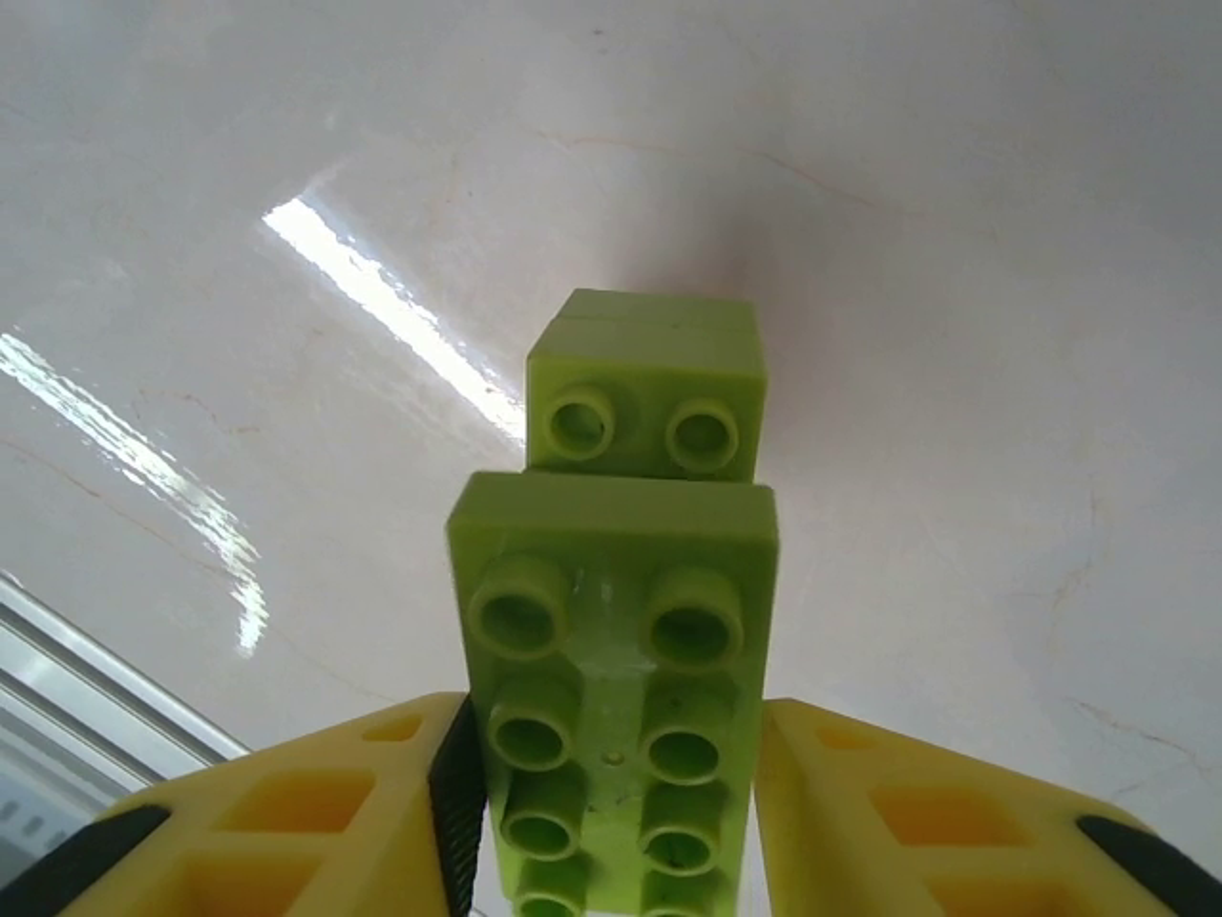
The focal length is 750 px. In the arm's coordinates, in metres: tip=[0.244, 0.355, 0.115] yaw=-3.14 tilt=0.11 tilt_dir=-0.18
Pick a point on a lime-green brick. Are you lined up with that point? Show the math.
Lime-green brick: at (617, 593)
Where the gripper would land: (618, 727)
Error right in the picture ≈ 0.001 m
Error up in the picture ≈ 0.027 m
Picture right, in the arm's axes = (cos(yaw), sin(yaw)) = (cos(-3.14), sin(-3.14)) = (-1.000, -0.002)
Picture up, in the arm's axes = (-sin(yaw), cos(yaw)) = (0.002, -1.000)
Move = error right · picture right + error up · picture up = 0.001 · (-1.000, -0.002) + 0.027 · (0.002, -1.000) = (-0.001, -0.027) m
Target = tip + move = (0.244, 0.355) + (-0.001, -0.027) = (0.243, 0.328) m
Distance to move = √((-0.001)² + (-0.027)²) = 0.027 m
Lined up (within 0.02 m)? 0.027 ≥ 0.02, so no
